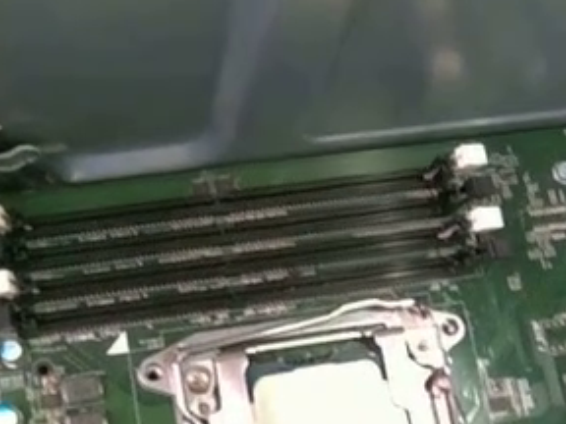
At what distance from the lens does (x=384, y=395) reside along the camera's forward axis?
0.23 m

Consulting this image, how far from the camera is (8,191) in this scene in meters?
0.24

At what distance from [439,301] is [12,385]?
0.441 ft

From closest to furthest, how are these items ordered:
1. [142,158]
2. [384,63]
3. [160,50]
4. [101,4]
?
[101,4] < [160,50] < [384,63] < [142,158]

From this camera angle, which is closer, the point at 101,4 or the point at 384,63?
the point at 101,4

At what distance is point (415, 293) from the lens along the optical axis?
0.823ft

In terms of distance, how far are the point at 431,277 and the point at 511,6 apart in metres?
0.09

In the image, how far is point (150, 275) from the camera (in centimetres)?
23.5

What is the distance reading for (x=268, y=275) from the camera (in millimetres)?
244

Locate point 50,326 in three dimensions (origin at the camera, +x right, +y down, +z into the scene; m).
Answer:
(-0.069, 0.034, 0.223)

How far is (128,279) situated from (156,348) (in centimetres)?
2.2

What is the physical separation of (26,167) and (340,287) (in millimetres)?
102

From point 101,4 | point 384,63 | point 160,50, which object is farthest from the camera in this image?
point 384,63

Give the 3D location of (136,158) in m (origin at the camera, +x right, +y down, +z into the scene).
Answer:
(-0.046, -0.017, 0.246)

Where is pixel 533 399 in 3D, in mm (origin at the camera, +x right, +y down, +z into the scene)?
(78, 59, 247)

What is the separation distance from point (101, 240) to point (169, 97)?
50 mm

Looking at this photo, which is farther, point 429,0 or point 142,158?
point 142,158

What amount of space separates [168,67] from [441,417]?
12.8 centimetres

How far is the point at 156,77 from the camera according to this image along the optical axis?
0.668ft

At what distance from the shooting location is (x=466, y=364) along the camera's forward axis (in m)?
0.25

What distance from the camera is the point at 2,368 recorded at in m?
0.22

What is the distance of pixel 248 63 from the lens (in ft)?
0.67
